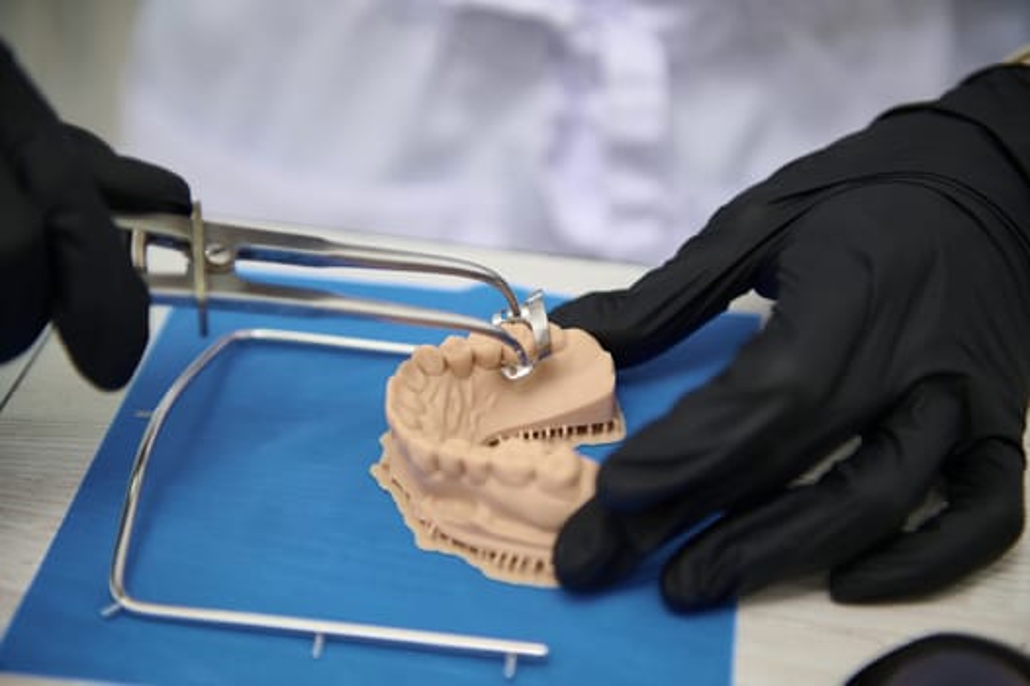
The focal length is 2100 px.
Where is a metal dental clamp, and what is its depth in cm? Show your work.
Pixel: (312, 251)
Opposite edges: (132, 244), (547, 322)
Size in the image = sqrt((547 - 132)**2 + (322 - 244)**2) = 422 px
True size ~ 11.0 cm
Depth = focal length * true size / size in the image = 2100 * 11.0 / 422 = 54.7 cm
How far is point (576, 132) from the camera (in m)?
0.68
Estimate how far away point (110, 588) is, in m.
0.56
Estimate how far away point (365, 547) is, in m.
0.57
